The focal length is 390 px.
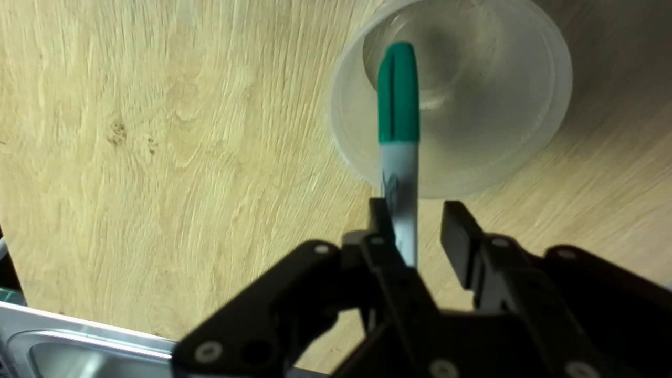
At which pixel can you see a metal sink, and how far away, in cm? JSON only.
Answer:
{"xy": [89, 329], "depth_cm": 51.6}

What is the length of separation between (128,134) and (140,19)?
0.312 ft

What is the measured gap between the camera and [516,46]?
23.8 cm

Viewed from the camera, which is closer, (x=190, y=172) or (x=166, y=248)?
(x=190, y=172)

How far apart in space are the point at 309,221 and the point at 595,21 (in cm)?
25.1

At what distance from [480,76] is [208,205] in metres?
0.245

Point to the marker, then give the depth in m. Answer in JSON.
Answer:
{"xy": [399, 100], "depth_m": 0.176}

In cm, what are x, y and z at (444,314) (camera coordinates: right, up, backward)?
(2.6, -3.0, -9.5)

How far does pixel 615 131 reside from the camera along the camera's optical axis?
272mm

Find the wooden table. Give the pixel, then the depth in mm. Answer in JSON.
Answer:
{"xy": [210, 173], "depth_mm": 320}

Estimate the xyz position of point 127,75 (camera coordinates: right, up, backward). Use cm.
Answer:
(-14.7, 8.0, -26.7)

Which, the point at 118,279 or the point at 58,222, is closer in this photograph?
the point at 58,222

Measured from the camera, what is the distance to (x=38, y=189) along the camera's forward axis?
345 millimetres

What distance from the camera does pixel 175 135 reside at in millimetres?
298

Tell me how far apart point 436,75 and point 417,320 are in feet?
0.673

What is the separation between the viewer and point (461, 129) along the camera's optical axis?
9.77 inches

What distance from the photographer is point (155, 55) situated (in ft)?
0.843

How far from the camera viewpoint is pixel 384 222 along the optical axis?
143 mm

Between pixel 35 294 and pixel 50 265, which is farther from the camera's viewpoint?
pixel 35 294

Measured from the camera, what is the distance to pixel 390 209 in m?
0.175
